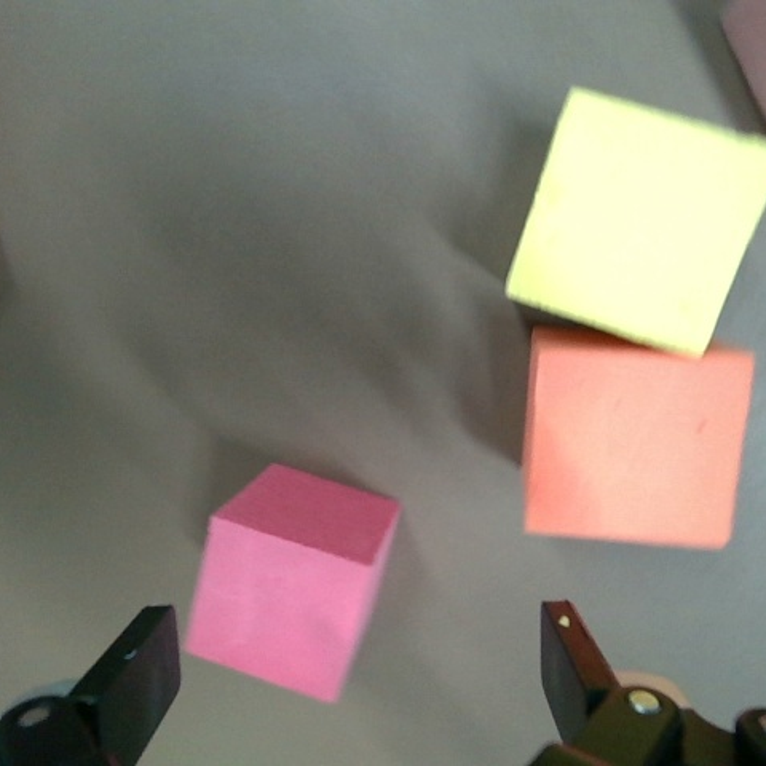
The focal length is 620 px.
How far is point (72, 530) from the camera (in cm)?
29.8
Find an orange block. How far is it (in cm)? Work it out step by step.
Position in the image: (632, 426)
Edge pixels: (527, 429), (741, 449)
Size in the image = sqrt((741 - 527)^2 + (449 - 429)^2) = 215 px
Real size: about 6.3 cm
Depth = focal length * real size / size in the image = 620 * 6.3 / 215 = 18.2 cm
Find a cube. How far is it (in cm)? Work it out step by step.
Position in the image: (650, 195)
Edge pixels: (609, 331), (679, 115)
Size in the image = sqrt((679 - 609)^2 + (331 - 115)^2) = 227 px
Real size: about 6.0 cm
Depth = focal length * real size / size in the image = 620 * 6.0 / 227 = 16.4 cm
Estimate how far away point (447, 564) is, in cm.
26.7
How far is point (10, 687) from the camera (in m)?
0.326
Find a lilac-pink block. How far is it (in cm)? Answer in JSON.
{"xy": [296, 554], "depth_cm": 21.3}
